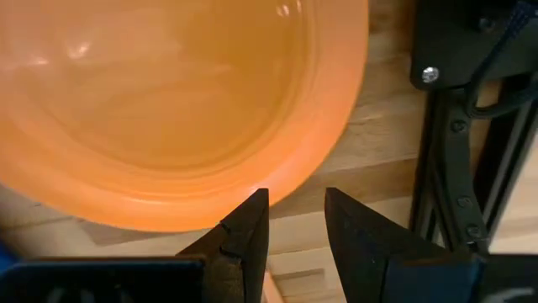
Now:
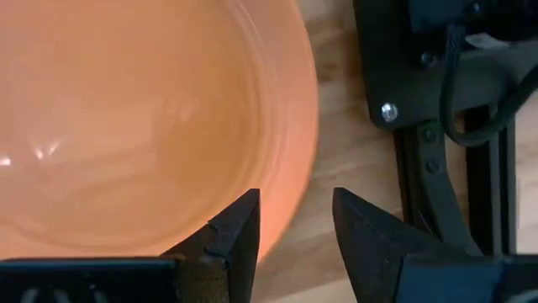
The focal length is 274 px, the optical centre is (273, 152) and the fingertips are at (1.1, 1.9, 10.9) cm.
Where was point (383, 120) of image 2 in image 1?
[422, 81]
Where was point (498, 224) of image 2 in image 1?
[499, 181]
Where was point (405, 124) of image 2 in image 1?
[442, 86]
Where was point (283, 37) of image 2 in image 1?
out of view
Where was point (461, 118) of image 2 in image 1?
[496, 85]
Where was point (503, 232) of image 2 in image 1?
[500, 190]
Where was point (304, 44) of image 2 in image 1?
[364, 3]
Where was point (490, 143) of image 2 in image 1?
[519, 110]
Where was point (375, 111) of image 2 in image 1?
[416, 71]
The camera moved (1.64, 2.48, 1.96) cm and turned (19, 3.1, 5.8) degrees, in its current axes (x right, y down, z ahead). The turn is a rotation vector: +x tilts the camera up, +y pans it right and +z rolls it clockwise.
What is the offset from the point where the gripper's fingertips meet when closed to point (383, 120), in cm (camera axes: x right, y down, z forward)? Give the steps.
Same point in image 1: (422, 81)
Lens distortion: small
Without the rotation = (422, 81) rotated by (-19, -3.1, -5.8) degrees = (395, 161)
Shift in y = 161 − 120 = 41 px
Pixels from centre = 161 − 152 = 9 px
Depth = (focal length × move down − pixels from centre × move ahead) / shift = (274 × 2.48 − 9 × 1.96) / 41 = (679.52 − 17.64) / 41 = 661.88 / 41 = 16.1 cm
Right of the camera = (x − centre x) × depth / focal length = (383 − 273) × 16.1 / 274 = 6.5 cm
Down from the camera = (y − centre y) × depth / focal length = (120 − 152) × 16.1 / 274 = -1.9 cm
From the fingertips = (right, down, depth) − fingertips = (6.5, -1.9, 16.1) − (1.1, 1.9, 10.9) = (5.4, -3.8, 5.2) cm
If I closed now, would that point be between the fingertips? no
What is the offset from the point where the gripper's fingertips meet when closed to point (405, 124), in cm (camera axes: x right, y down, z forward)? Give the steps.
Same point in image 1: (442, 86)
Lens distortion: small
Without the rotation = (442, 86) rotated by (-19, -3.1, -5.8) degrees = (415, 164)
Shift in y = 164 − 124 = 40 px
Pixels from centre = 164 − 152 = 12 px
Depth = (focal length × move down − pixels from centre × move ahead) / shift = (274 × 2.48 − 12 × 1.96) / 40 = (679.52 − 23.52) / 40 = 656 / 40 = 16.4 cm
Right of the camera = (x − centre x) × depth / focal length = (405 − 273) × 16.4 / 274 = 7.9 cm
Down from the camera = (y − centre y) × depth / focal length = (124 − 152) × 16.4 / 274 = -1.7 cm
From the fingertips = (right, down, depth) − fingertips = (7.9, -1.7, 16.4) − (1.1, 1.9, 10.9) = (6.8, -3.6, 5.5) cm
If I closed now, would that point be between the fingertips? no
